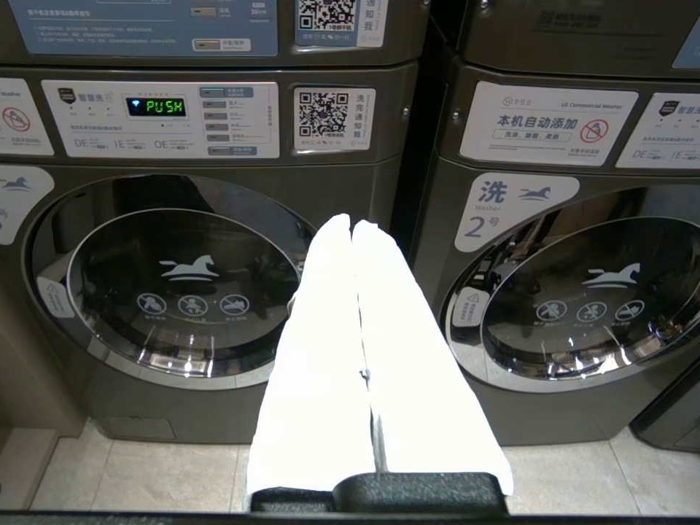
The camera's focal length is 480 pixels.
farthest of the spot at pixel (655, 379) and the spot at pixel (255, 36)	The spot at pixel (655, 379).
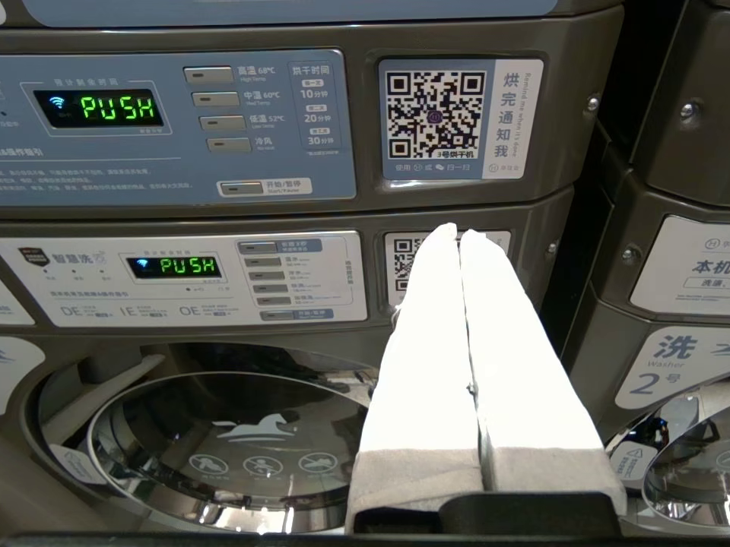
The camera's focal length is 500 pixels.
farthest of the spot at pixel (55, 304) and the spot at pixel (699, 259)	The spot at pixel (55, 304).
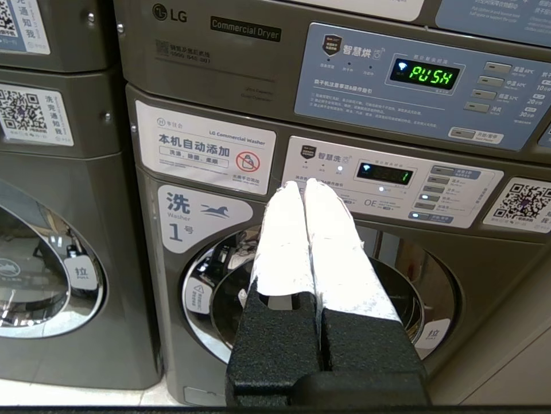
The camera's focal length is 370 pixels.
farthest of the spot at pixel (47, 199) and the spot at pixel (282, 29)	The spot at pixel (47, 199).
